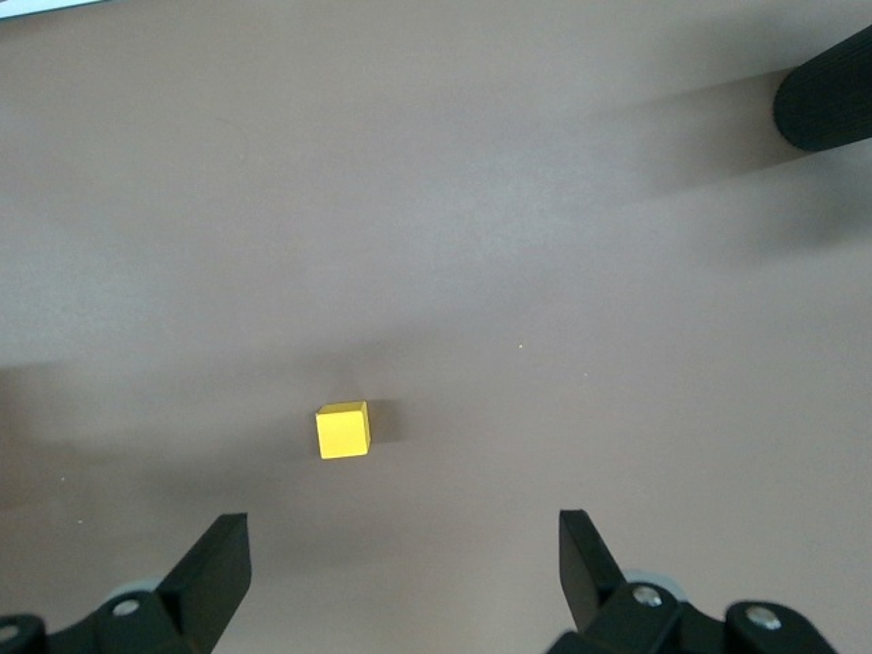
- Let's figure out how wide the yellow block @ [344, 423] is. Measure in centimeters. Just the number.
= 6
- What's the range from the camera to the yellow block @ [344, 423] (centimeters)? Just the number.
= 56
